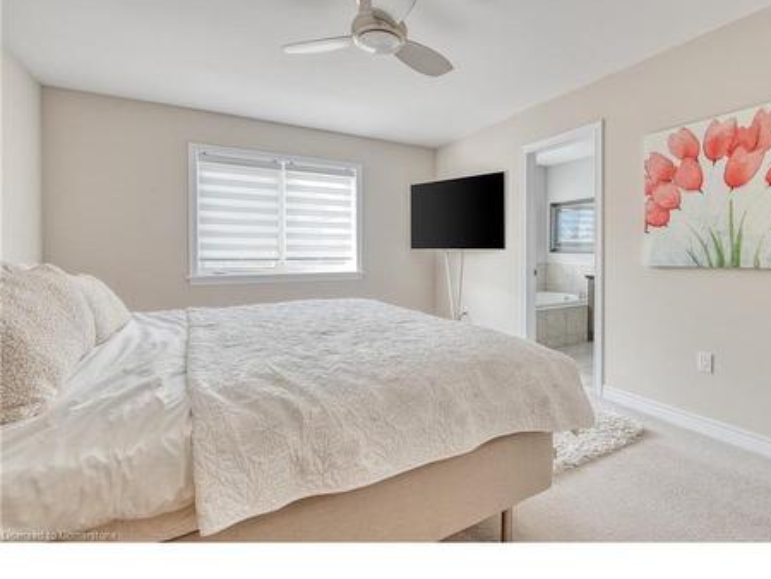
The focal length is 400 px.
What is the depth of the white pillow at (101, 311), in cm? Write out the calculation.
Edge pixels: (77, 274), (102, 343)
True span ≈ 32.6 cm
Span in pixels = √((102 - 77)² + (343 - 274)²) = 73 px
Depth = focal length × true span / span in pixels = 400 × 32.6 / 73 = 178.6 cm
